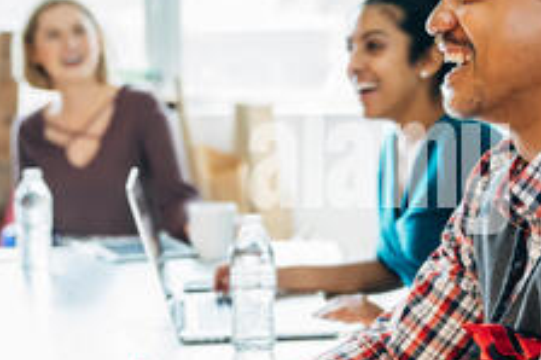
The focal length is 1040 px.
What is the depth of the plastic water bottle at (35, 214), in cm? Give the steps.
Edge pixels: (31, 168), (36, 272)
Physical size ~ 24.0 cm
Size in the image = sqrt((36 - 31)**2 + (272 - 168)**2) = 104 px
Depth = focal length * physical size / size in the image = 1040 * 24.0 / 104 = 240.0 cm
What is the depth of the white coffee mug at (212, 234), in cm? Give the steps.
Edge pixels: (213, 201), (213, 261)
Physical size ~ 14.4 cm
Size in the image = 261 - 201 = 60 px
Depth = focal length * physical size / size in the image = 1040 * 14.4 / 60 = 249.6 cm
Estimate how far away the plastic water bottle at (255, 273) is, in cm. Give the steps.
Edge pixels: (252, 214), (252, 348)
Physical size ~ 23.2 cm
Size in the image = 348 - 214 = 134 px
Depth = focal length * physical size / size in the image = 1040 * 23.2 / 134 = 180.1 cm
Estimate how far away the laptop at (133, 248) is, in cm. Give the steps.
Edge pixels: (58, 246), (186, 244)
Physical size ~ 32.0 cm
Size in the image = sqrt((186 - 58)**2 + (246 - 244)**2) = 128 px
Depth = focal length * physical size / size in the image = 1040 * 32.0 / 128 = 260.0 cm
